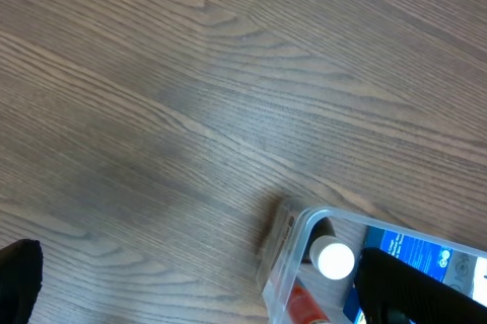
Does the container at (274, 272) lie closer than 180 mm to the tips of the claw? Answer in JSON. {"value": false}
